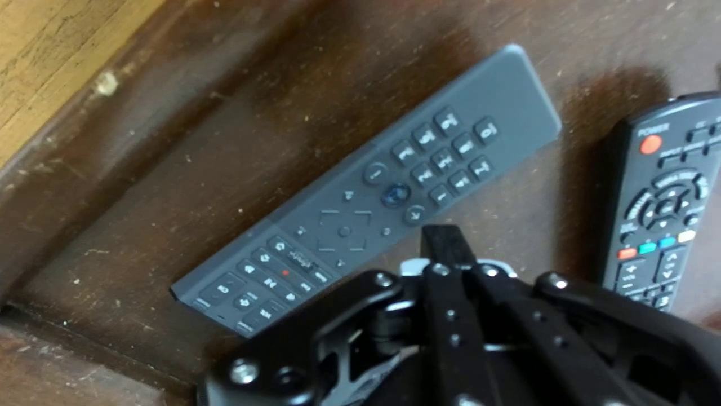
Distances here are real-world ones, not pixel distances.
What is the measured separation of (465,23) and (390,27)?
2.9 centimetres

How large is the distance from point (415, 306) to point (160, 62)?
0.336 ft

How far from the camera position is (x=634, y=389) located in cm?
7.5

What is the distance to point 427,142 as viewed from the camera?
0.149 metres

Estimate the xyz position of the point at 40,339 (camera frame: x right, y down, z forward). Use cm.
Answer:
(-14.6, 6.1, 18.8)

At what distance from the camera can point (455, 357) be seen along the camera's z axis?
0.082 metres

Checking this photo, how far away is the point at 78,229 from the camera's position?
16.2cm

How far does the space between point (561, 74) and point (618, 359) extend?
0.386 feet

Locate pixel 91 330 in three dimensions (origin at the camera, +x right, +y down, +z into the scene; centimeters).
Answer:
(-13.1, 6.1, 20.2)

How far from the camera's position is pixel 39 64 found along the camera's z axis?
0.726m

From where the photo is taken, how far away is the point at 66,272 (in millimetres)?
182

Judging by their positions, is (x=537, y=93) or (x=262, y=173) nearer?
(x=537, y=93)

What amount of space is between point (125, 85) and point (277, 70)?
51 mm

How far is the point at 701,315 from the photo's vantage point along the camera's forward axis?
297mm

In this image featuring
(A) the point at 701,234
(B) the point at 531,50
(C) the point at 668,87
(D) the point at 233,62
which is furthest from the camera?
(A) the point at 701,234

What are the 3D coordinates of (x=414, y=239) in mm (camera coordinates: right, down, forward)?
(27, 18, 208)

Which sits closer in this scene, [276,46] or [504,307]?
[504,307]

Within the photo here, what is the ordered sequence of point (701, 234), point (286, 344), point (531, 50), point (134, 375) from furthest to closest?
point (701, 234) > point (134, 375) > point (531, 50) > point (286, 344)

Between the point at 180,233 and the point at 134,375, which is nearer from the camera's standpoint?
the point at 180,233

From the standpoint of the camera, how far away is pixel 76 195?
0.464ft

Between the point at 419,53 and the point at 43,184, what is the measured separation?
0.136 meters

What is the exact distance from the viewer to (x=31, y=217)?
0.140 m

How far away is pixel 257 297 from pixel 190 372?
3.33 inches
